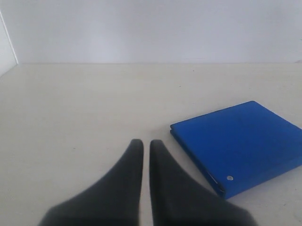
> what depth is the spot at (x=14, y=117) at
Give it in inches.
approx. 18.6 in
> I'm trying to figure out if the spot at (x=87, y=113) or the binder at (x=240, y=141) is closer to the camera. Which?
the binder at (x=240, y=141)
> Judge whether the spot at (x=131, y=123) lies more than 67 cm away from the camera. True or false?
false
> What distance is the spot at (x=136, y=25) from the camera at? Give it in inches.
approx. 24.6 in
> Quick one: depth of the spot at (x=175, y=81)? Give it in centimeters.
approx. 58.6 cm
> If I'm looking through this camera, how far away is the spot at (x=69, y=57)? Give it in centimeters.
approx. 69.3 cm
